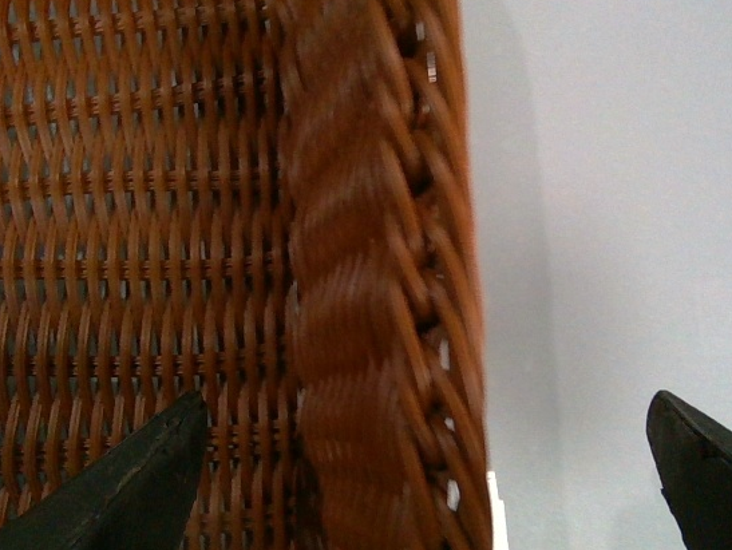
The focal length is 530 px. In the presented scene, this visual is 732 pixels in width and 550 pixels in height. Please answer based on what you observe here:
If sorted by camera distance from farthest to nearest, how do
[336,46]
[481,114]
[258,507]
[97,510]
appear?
[481,114] → [258,507] → [336,46] → [97,510]

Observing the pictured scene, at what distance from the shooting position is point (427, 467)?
83 mm

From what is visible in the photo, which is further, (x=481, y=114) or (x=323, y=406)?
(x=481, y=114)

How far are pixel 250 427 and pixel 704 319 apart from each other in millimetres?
133

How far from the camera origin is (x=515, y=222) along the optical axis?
0.156 metres

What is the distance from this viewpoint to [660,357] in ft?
0.496

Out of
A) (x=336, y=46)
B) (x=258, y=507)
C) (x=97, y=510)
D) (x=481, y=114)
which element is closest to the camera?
(x=97, y=510)

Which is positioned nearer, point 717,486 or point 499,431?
point 717,486

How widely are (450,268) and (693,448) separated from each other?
0.162ft

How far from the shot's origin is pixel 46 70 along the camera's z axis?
0.150m

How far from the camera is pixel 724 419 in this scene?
149mm

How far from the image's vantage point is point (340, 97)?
0.105m

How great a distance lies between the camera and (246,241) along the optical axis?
0.143m

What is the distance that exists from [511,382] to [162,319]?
0.097m

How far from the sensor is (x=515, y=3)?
0.164 m

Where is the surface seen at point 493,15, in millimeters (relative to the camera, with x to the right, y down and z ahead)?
(39, -80, 163)

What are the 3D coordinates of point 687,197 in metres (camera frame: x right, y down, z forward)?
(0.098, -0.024, 0.158)

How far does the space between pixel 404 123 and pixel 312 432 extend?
7.6 cm

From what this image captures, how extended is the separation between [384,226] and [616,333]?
0.099 metres

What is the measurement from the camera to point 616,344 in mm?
152

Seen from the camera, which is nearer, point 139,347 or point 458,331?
point 458,331

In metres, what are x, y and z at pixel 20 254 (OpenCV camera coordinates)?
(-0.091, -0.005, 0.143)

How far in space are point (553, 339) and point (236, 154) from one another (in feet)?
0.339
